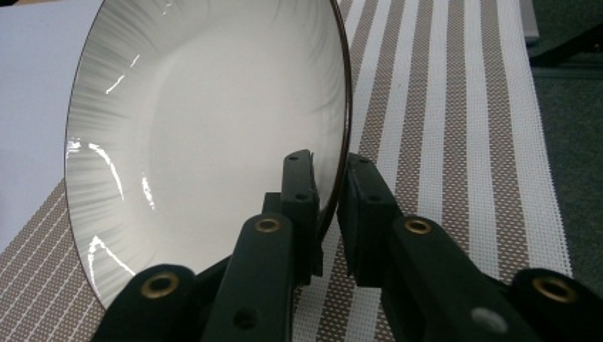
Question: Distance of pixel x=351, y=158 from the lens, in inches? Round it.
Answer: 4in

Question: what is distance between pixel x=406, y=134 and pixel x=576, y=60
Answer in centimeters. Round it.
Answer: 124cm

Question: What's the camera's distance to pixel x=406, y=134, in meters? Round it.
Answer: 0.18m

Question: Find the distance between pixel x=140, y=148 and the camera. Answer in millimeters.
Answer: 184mm

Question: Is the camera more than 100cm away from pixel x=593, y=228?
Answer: no

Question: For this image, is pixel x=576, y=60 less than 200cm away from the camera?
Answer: yes

